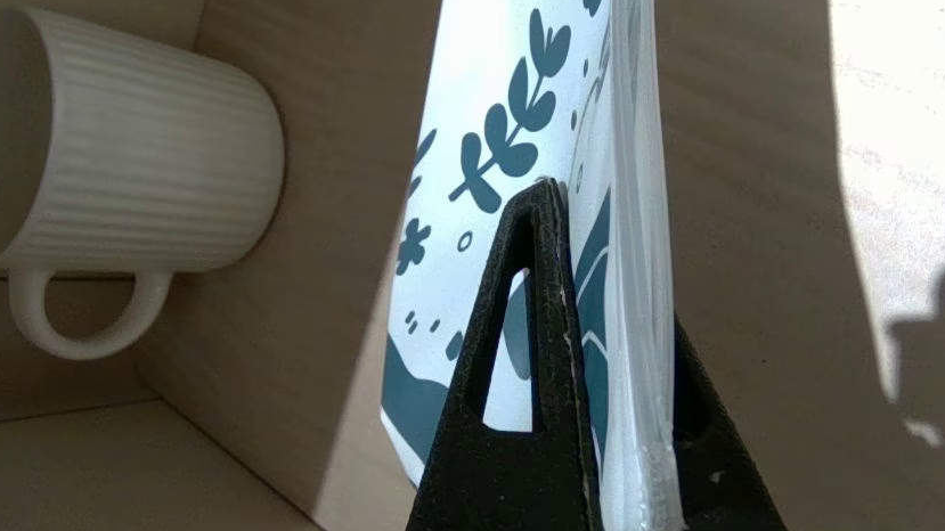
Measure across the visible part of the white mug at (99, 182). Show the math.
Actual size ≈ 12.3 cm
Endpoints: (49, 353), (142, 37)
Size in the image = √((142 − 49)² + (353 − 37)²) = 329 px
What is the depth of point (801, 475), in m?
0.190
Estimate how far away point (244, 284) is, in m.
0.324
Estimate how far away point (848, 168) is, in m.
0.189
